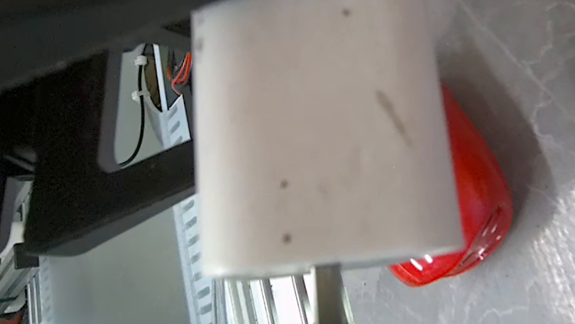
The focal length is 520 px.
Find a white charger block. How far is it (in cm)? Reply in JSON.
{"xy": [317, 97], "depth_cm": 6.1}
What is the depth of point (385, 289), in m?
0.221
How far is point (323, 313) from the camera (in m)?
0.080
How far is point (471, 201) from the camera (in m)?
0.164
